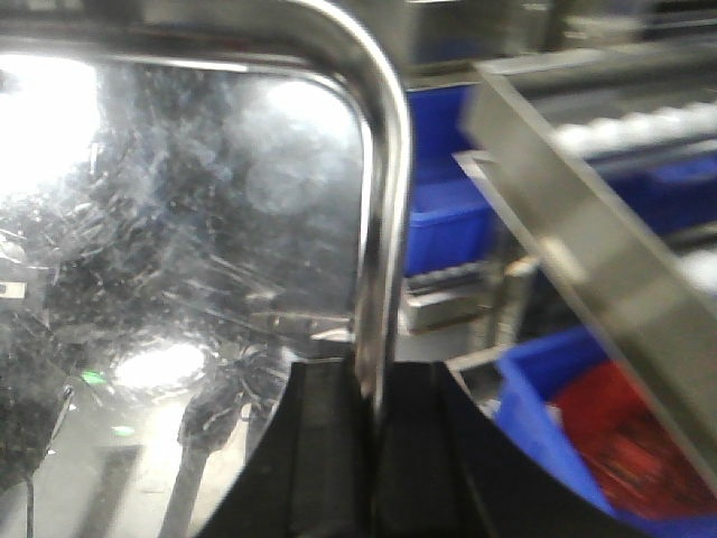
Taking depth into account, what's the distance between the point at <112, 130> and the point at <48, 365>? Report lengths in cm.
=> It comes to 8.8 centimetres.
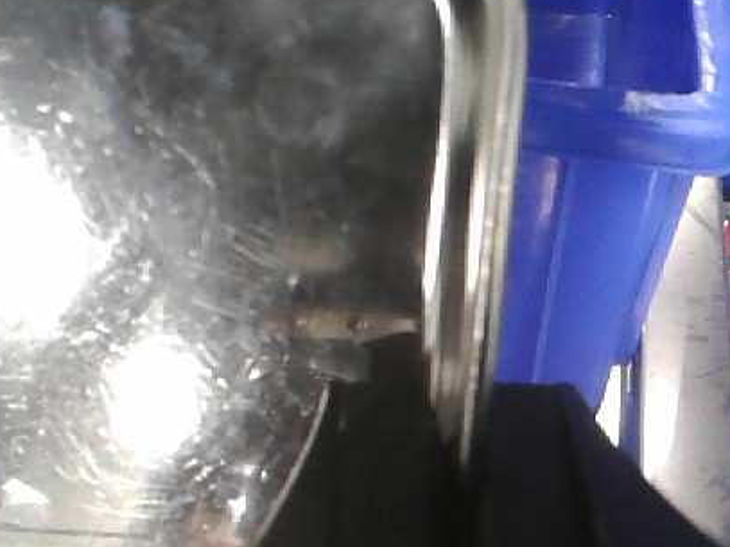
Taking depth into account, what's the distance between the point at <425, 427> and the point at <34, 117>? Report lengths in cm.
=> It comes to 9.2 centimetres.
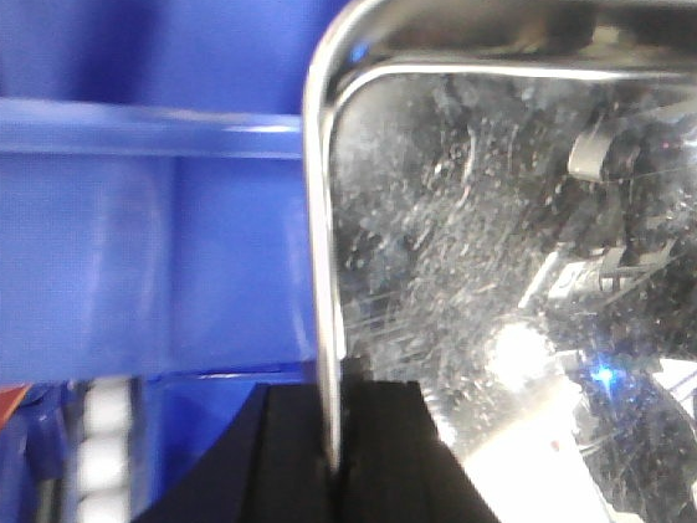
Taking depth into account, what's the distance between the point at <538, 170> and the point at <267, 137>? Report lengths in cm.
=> It comes to 10.6 centimetres.
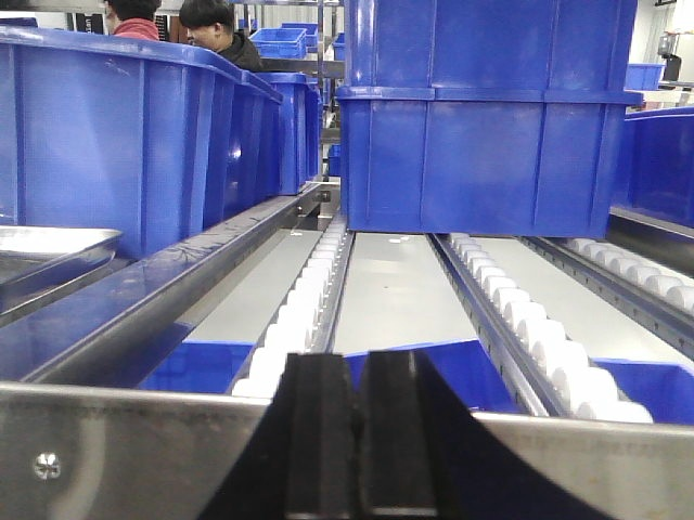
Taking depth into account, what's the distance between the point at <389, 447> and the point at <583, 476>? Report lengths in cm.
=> It comes to 11.6 centimetres.
